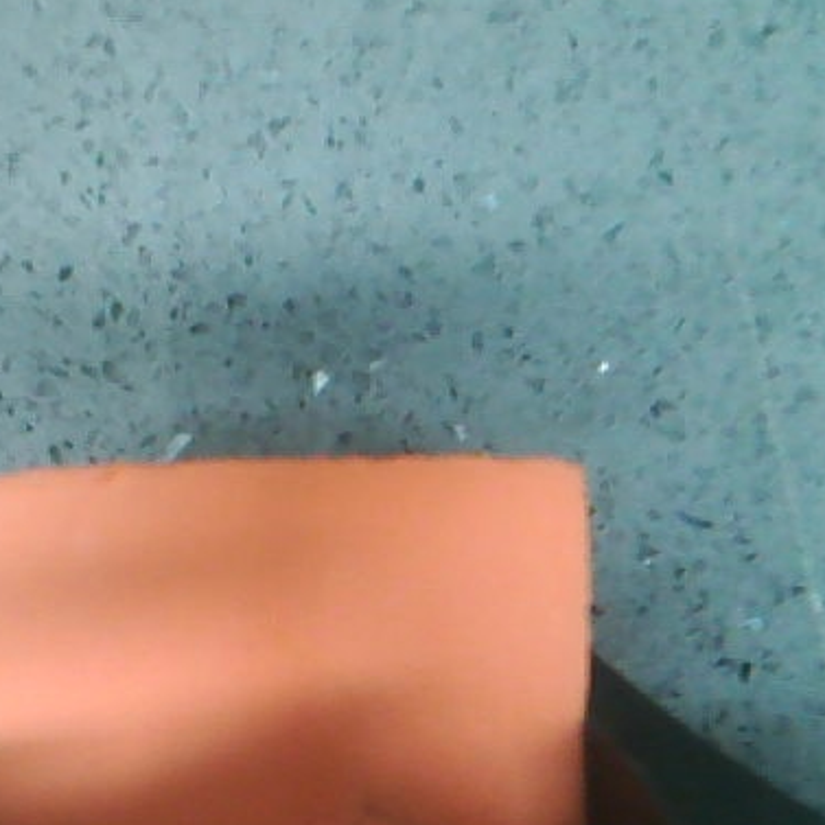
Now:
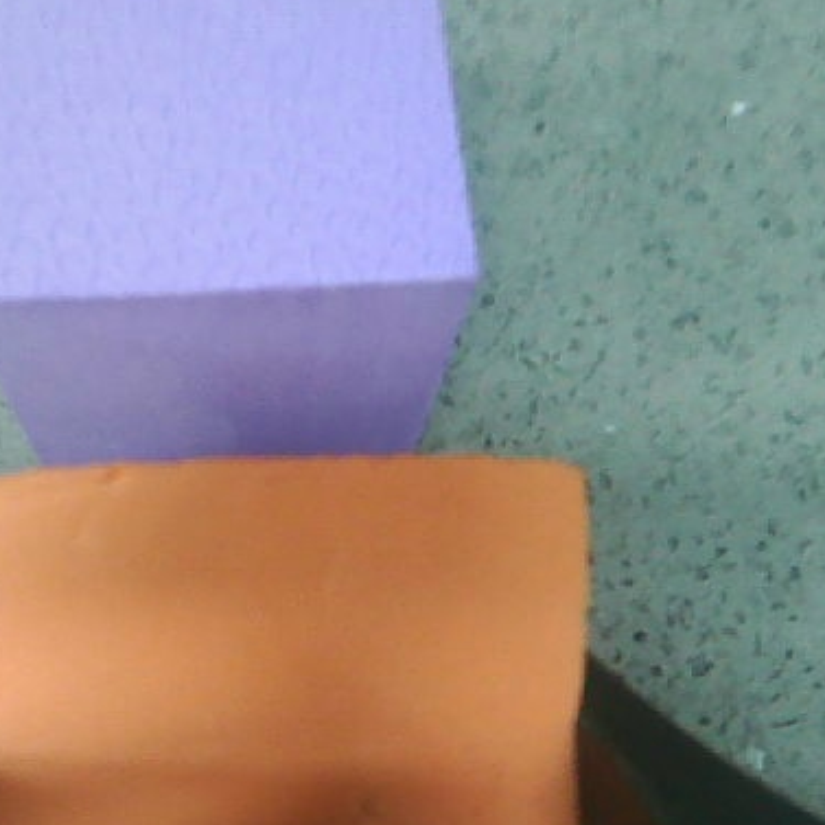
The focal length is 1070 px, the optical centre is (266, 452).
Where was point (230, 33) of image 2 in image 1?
out of view
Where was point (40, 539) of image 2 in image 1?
moved
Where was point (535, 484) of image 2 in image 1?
moved
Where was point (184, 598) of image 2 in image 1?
moved
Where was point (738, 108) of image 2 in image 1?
out of view
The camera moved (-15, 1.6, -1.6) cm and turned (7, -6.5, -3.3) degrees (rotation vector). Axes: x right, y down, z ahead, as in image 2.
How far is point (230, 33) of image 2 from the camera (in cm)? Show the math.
Same point in image 1: out of view, so can't triangulate
Depth ≈ 13.5 cm
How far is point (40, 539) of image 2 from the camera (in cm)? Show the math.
Same point in image 1: it moved, so can't triangulate
Depth ≈ 9.0 cm
